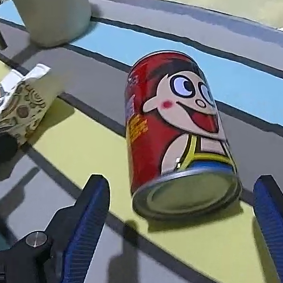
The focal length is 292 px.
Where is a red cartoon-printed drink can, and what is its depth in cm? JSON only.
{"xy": [181, 136], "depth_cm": 12.3}
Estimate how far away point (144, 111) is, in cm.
13.9
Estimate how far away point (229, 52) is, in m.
0.24
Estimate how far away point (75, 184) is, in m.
0.17
